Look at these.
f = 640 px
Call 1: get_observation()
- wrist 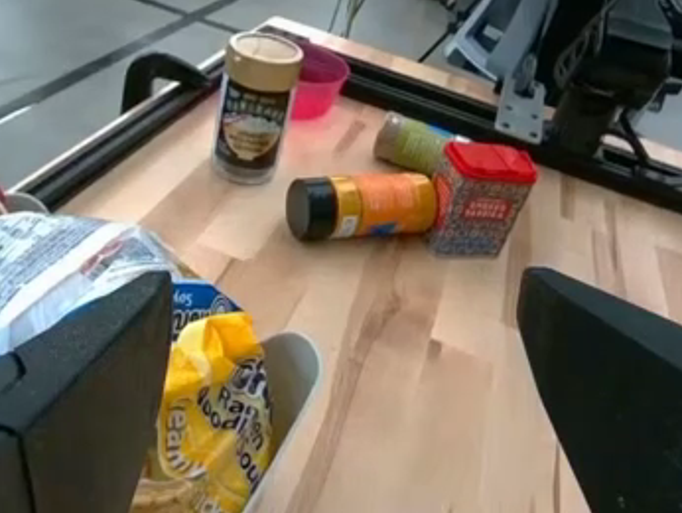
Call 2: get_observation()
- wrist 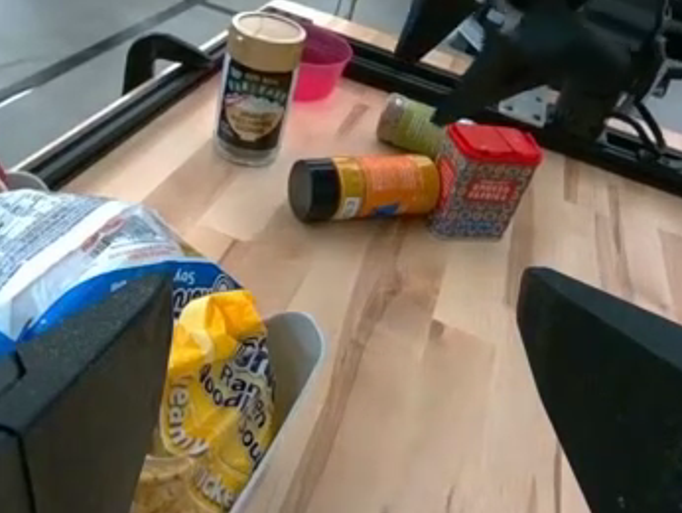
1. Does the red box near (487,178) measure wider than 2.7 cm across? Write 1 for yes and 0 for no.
1
